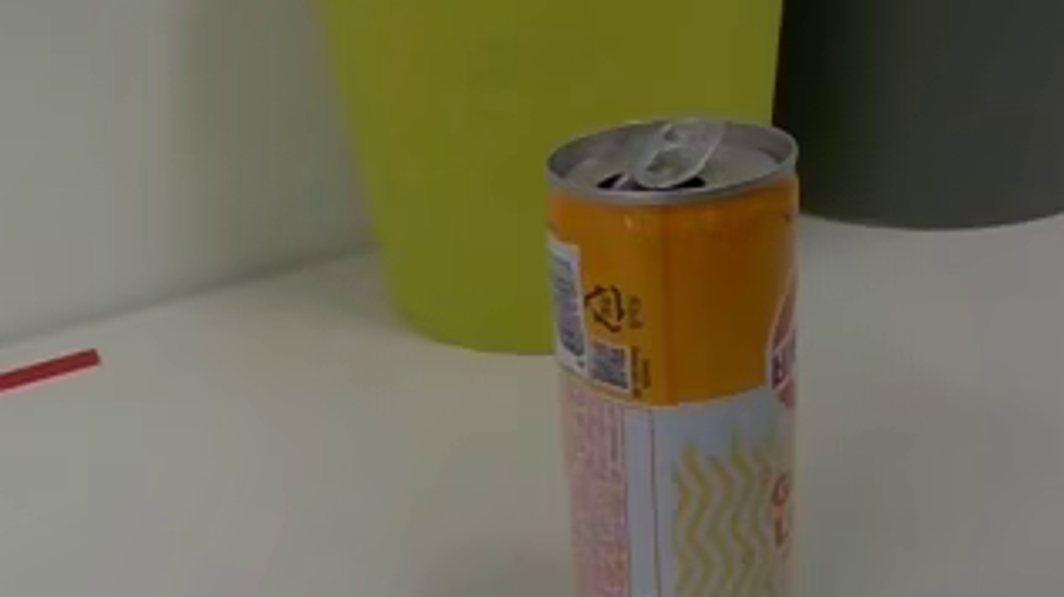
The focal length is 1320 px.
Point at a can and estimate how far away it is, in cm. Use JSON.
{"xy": [672, 280], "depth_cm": 26.1}
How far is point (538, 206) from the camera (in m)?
0.478
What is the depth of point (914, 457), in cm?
41.6
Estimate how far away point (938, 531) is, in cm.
37.8
